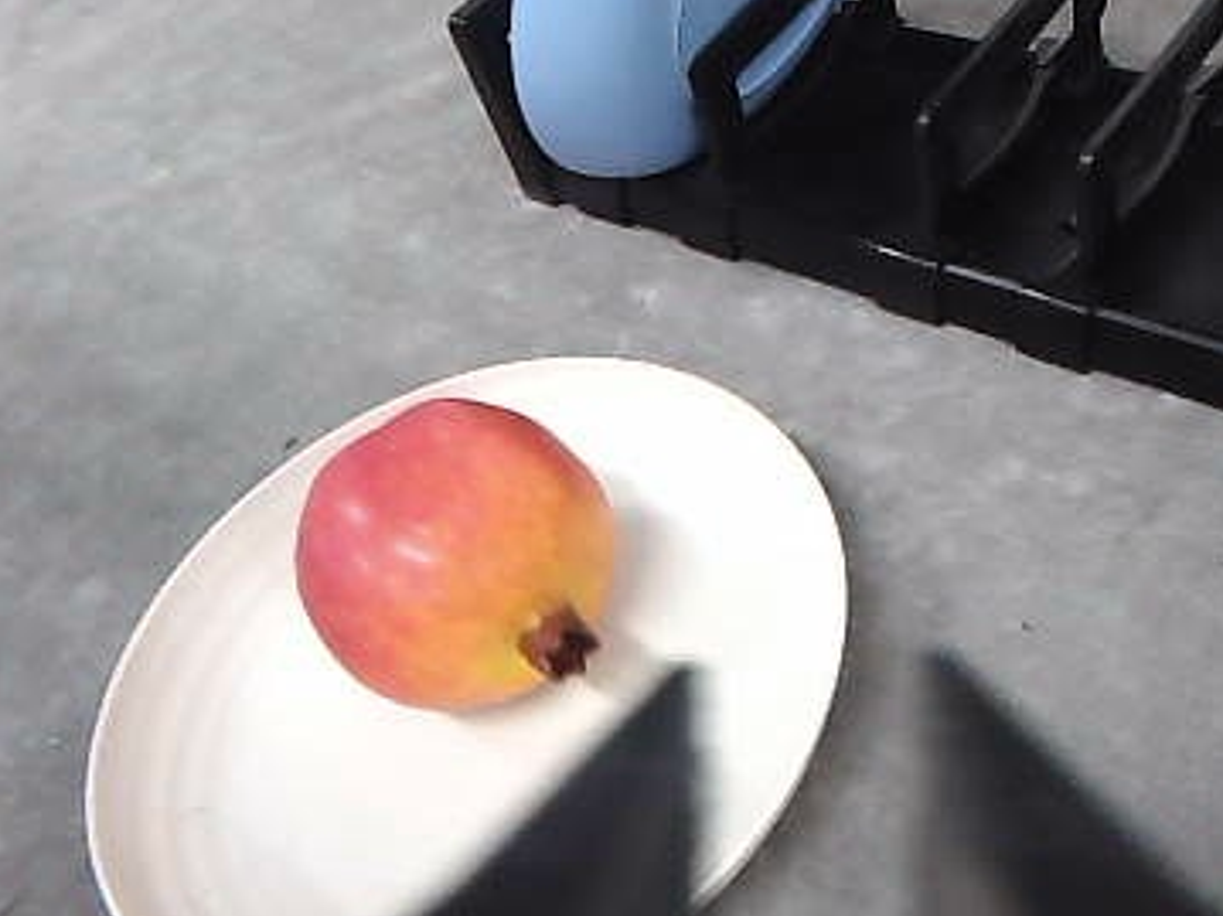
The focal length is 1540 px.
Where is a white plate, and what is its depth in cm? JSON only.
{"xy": [281, 812], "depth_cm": 39.9}
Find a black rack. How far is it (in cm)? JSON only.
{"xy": [1190, 233], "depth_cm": 47.2}
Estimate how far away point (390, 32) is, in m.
0.68
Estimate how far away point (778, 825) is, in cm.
9.4
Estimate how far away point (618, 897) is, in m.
0.09
